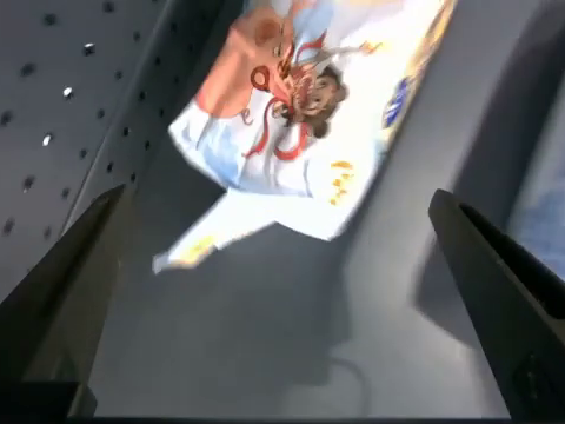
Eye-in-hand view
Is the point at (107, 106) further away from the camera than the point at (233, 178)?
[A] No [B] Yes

B

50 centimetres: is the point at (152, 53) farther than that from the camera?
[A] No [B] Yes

A

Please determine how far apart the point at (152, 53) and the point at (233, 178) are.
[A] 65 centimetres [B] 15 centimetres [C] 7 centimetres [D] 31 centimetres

B

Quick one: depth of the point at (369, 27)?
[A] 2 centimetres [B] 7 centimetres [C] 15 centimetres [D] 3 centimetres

C

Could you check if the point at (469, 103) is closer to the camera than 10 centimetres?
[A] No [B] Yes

A

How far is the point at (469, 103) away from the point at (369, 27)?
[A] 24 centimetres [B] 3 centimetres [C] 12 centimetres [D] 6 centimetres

C

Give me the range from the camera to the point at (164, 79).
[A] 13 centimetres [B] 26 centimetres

B

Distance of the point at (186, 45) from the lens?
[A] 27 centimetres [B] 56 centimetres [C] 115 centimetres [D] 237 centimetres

A

